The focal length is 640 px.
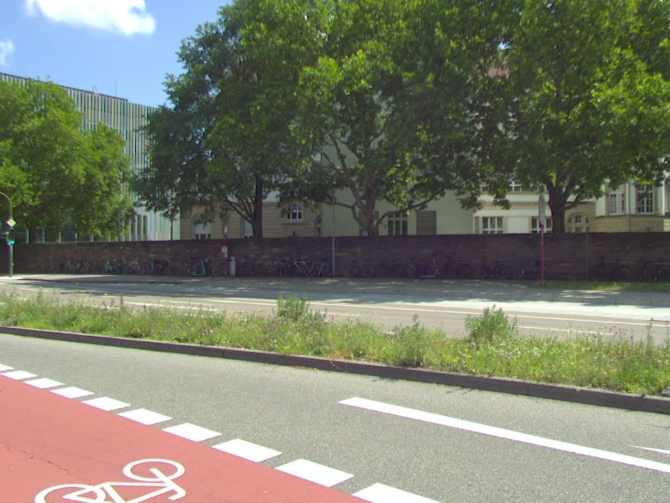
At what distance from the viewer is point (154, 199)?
3773cm

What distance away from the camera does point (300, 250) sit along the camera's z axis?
36.5 metres

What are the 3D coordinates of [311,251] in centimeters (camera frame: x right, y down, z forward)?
(-130, 0, 3617)

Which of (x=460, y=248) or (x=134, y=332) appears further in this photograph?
(x=460, y=248)

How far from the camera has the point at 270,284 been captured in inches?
1232

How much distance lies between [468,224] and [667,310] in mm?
26849

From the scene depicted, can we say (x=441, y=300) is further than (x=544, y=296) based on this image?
Yes

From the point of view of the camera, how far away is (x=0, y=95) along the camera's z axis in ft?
171

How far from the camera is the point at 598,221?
187ft

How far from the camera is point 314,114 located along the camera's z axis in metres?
26.7

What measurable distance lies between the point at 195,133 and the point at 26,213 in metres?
26.4

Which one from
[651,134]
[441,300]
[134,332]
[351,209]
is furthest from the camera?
[351,209]

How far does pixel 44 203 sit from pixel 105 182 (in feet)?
16.4

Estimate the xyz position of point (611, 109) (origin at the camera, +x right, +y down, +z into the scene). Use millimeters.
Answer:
(9710, -4859, 22134)

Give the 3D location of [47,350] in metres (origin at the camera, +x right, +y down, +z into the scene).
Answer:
(-4.15, 1.38, 9.45)

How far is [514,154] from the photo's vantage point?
26.6m

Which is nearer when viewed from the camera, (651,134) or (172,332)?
(172,332)

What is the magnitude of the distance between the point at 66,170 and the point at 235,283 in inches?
969

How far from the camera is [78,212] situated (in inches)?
2320

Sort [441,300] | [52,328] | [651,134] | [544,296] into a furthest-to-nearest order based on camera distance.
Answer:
[651,134]
[441,300]
[544,296]
[52,328]

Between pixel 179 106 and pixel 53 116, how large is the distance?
17262 mm

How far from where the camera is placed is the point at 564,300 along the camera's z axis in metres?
19.9

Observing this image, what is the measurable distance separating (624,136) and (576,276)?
8.98m
